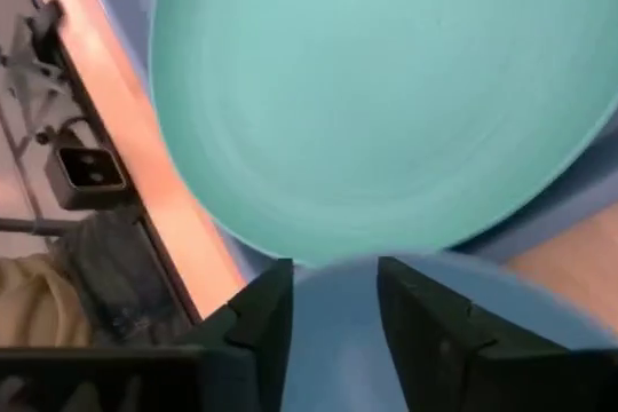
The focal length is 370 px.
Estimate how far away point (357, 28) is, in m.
0.199
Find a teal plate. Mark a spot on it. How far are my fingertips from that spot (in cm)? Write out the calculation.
Where the fingertips would meet: pixel (333, 270), depth ≈ 10.9 cm
Teal plate: pixel (373, 120), depth ≈ 19.4 cm
Ahead = object depth - fingertip depth = 19.4 - 10.9 = 8.5 cm
Right of the fingertips ≈ 2.9 cm
Down from the fingertips ≈ -6.4 cm
Distance = √(ahead² + right² + down²) = √(8.5² + 2.9² + (-6.4)²) = 11.0 cm
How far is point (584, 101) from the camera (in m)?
0.140
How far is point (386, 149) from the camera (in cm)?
18.9
